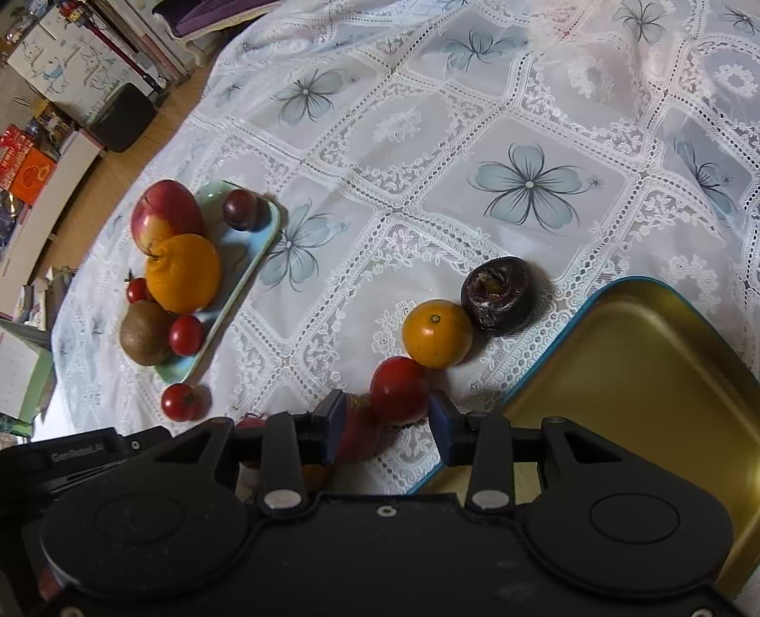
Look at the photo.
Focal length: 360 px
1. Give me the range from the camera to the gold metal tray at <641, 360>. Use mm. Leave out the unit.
161
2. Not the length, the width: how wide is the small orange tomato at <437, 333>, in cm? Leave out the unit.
3.7
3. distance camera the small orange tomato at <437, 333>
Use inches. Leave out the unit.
6.9
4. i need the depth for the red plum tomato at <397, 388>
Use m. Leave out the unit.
0.177
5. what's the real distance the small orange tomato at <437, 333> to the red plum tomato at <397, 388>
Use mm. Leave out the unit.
35
